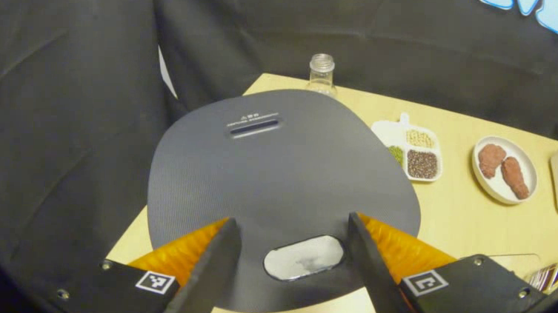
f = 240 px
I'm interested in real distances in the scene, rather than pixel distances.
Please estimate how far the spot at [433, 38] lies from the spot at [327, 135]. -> They're about 18.9 inches apart.
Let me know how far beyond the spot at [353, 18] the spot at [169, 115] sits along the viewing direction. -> Around 13.6 inches, I think.
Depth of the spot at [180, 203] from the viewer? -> The camera is 7.4 inches from the spot at [180, 203].
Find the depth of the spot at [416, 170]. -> The spot at [416, 170] sits about 16.2 inches away.
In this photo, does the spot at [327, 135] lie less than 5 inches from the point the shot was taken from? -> Nope.
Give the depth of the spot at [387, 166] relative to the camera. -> Somewhere near 7.5 inches.
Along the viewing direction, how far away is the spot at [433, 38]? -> That's 16.4 inches.
